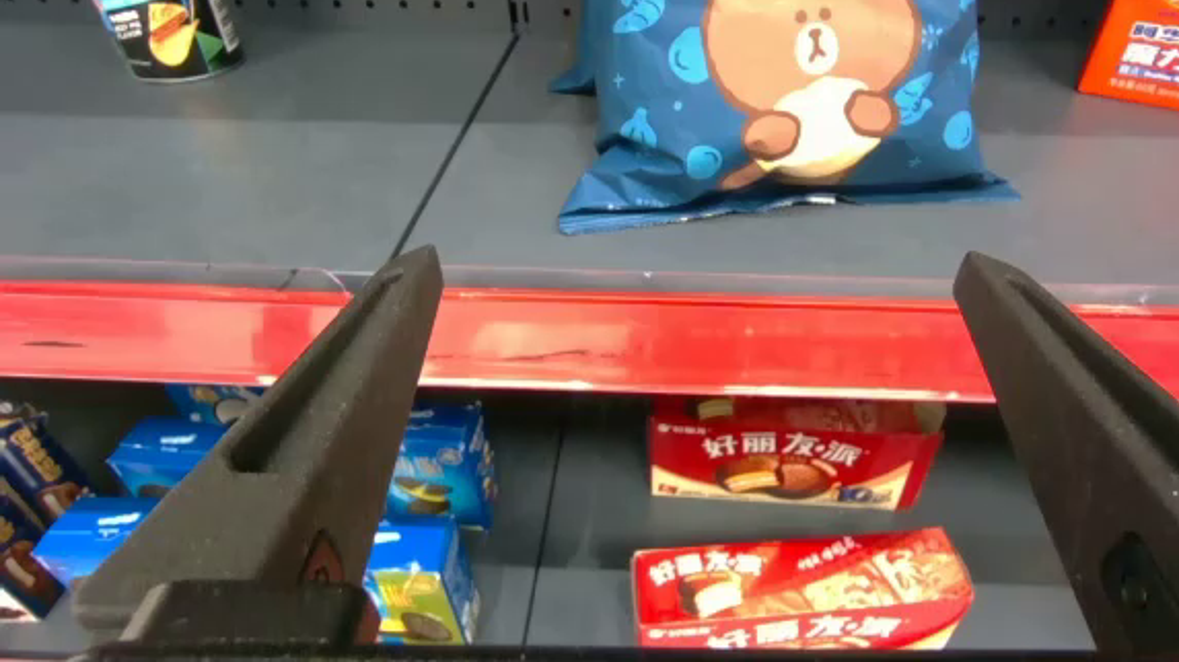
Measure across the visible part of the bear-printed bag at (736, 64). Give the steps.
Physical size ≈ 22.7 cm
Edges: (563, 79), (979, 45)
Size in pixels = √((979 − 563)² + (79 − 45)²) = 417 px
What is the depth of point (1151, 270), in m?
0.278
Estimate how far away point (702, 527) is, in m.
0.630
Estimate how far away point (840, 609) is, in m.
0.471
